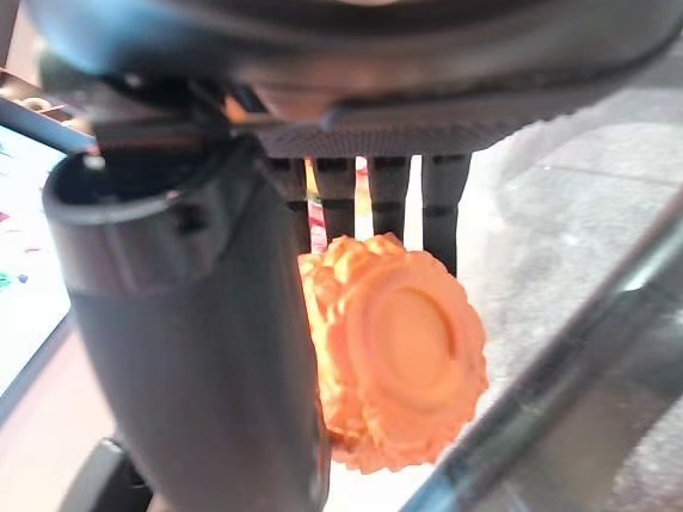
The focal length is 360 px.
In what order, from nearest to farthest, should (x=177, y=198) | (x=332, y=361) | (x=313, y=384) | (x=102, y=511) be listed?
(x=177, y=198) → (x=313, y=384) → (x=332, y=361) → (x=102, y=511)

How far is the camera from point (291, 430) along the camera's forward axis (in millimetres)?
61

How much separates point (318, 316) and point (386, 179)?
0.188ft

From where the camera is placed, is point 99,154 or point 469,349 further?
point 469,349

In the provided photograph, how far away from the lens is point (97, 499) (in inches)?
6.00

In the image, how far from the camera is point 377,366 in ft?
0.342

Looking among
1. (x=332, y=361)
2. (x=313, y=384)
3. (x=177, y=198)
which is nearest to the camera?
(x=177, y=198)

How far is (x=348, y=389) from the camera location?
0.100 m

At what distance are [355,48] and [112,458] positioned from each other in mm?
196

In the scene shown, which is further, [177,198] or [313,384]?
[313,384]

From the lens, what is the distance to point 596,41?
44 millimetres

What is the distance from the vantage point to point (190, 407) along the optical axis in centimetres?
5.0

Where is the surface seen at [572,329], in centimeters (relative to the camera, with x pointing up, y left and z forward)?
(-4.1, -12.7, 19.2)

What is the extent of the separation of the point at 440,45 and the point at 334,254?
0.082 metres

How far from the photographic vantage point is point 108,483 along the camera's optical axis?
15.6 centimetres

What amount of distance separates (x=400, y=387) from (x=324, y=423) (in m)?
0.025

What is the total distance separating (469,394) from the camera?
0.114m

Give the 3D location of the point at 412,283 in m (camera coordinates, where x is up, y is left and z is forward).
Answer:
(-0.009, -0.023, 0.116)

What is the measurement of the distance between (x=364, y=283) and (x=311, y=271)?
0.062ft

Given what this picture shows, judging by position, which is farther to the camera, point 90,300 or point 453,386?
point 453,386

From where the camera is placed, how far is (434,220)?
0.140 m

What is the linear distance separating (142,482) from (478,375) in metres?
0.156

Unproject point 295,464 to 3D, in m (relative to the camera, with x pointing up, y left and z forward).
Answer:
(-0.038, 0.008, 0.064)
